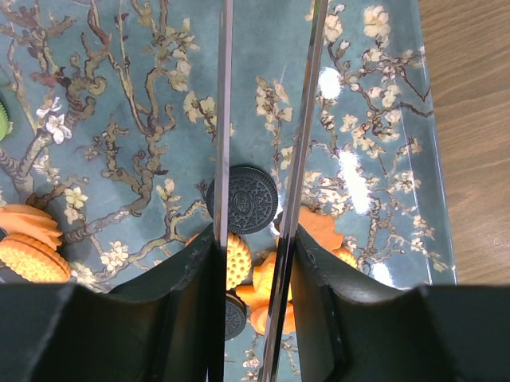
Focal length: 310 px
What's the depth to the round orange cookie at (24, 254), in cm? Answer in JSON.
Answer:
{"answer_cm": 19.6}
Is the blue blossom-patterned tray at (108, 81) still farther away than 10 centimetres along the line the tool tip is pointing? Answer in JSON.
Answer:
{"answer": false}
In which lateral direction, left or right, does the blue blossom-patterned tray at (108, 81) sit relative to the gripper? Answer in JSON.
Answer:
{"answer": "left"}
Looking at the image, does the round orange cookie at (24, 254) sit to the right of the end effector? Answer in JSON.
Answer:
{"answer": false}
